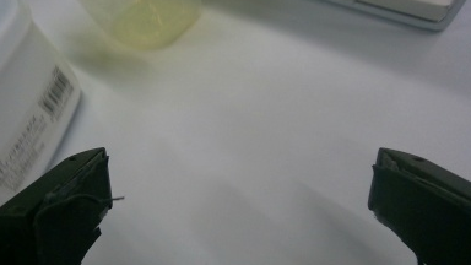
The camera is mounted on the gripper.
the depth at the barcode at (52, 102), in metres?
0.146 metres.

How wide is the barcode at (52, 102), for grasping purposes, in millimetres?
12 millimetres.

